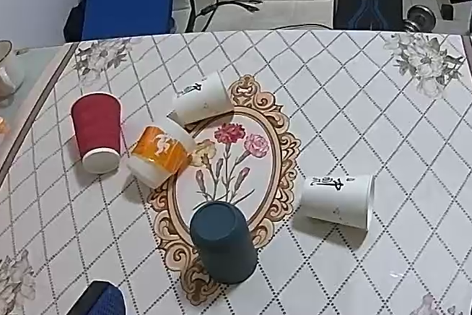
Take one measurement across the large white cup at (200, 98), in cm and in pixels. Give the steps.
Physical size ≈ 9.2 cm
Endpoints: (172, 108), (227, 90)
Size in pixels = √((227 - 172)² + (108 - 90)²) = 58 px
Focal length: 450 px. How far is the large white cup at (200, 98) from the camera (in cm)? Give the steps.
Depth = focal length · physical size / size in pixels = 450 · 9.2 / 58 = 71.4 cm
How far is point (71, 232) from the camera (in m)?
0.605
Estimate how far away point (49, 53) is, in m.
0.886
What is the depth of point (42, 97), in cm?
79.2
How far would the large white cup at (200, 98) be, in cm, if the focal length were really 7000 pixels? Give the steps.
Depth = focal length · physical size / size in pixels = 7000 · 9.2 / 58 = 1110.3 cm
